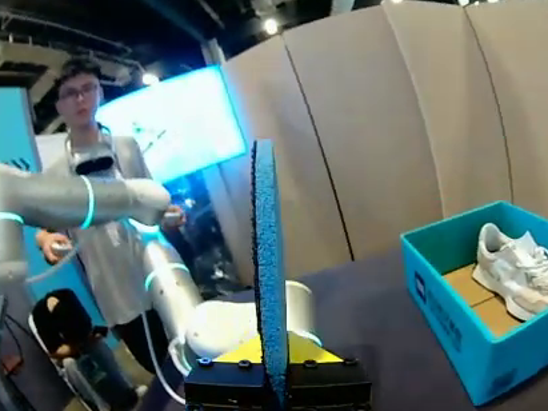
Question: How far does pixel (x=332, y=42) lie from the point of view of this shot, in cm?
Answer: 152.4 centimetres.

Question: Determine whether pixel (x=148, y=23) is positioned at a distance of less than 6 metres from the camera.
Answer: Yep.

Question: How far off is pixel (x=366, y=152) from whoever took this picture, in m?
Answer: 1.658 metres.

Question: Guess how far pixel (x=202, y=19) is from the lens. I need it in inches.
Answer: 167.9 inches.

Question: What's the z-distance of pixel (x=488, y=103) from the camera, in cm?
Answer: 146.3 centimetres.

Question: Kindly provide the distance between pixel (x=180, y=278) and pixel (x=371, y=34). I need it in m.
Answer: 1.693 metres.

